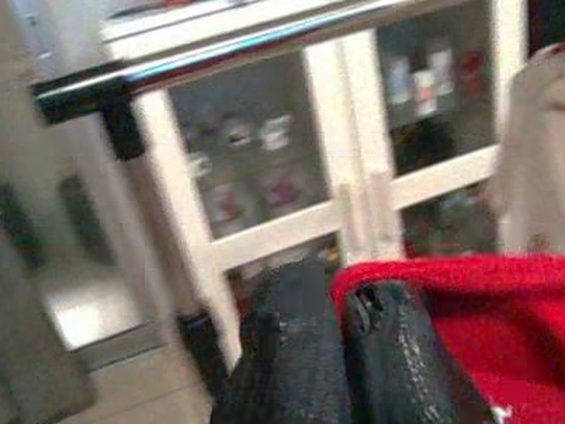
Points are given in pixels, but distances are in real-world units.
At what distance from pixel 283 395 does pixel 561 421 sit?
0.209 ft

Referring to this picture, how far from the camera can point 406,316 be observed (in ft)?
0.244

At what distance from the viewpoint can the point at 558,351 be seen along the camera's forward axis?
0.326ft

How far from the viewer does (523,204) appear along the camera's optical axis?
0.550 meters

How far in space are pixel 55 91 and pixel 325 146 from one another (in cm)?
70.5

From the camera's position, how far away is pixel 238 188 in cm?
105.9

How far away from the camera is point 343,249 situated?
107.2 centimetres

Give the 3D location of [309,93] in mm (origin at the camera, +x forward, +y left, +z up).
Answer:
(953, -45, 194)

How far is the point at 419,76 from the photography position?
42.90 inches

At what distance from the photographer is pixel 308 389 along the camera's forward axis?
0.061 meters

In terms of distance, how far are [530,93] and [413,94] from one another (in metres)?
0.579

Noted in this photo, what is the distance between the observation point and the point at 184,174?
3.041ft

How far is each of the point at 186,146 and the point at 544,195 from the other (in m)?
0.612

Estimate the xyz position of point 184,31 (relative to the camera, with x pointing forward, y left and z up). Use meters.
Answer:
(0.858, 0.145, 0.265)

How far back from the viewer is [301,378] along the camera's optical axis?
0.205 ft

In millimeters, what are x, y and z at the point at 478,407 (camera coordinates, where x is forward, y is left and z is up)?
(62, -22, -22)

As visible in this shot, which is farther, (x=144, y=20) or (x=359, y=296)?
(x=144, y=20)

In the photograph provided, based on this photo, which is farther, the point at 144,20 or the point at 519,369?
the point at 144,20

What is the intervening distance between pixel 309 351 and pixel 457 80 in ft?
3.671

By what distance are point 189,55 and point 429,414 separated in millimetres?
306
